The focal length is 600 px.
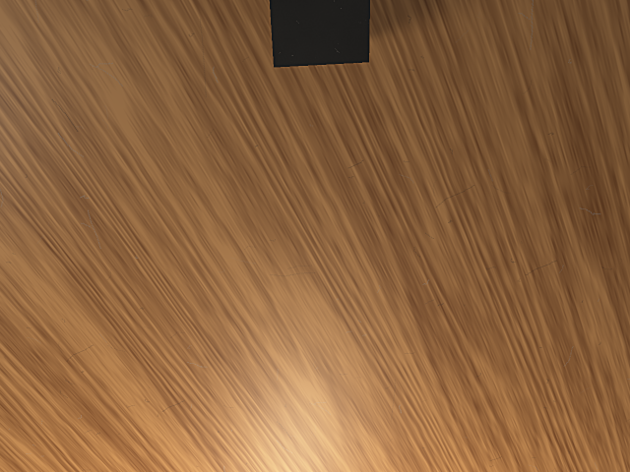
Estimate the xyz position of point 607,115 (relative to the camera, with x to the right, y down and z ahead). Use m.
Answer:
(0.185, -0.076, 0.390)

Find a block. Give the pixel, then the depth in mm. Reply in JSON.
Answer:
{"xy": [320, 31], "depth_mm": 309}

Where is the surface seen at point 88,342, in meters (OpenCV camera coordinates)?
(-0.180, 0.085, 0.466)

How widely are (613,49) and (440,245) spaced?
0.529 ft

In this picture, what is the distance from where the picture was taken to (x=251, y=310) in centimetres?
45.5

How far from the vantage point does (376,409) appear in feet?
1.671

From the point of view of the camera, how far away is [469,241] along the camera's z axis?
0.432 meters

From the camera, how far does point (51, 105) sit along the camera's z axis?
14.67 inches

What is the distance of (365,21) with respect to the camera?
30.7 cm

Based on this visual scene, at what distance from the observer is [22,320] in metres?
0.453

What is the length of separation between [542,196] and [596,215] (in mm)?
42

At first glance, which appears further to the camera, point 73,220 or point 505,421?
point 505,421

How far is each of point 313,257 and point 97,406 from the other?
0.768 feet

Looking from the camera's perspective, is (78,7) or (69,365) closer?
(78,7)

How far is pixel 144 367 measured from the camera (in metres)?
0.480

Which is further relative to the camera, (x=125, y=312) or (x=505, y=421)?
(x=505, y=421)

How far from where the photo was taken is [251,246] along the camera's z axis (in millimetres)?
428

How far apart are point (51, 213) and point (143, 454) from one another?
245mm
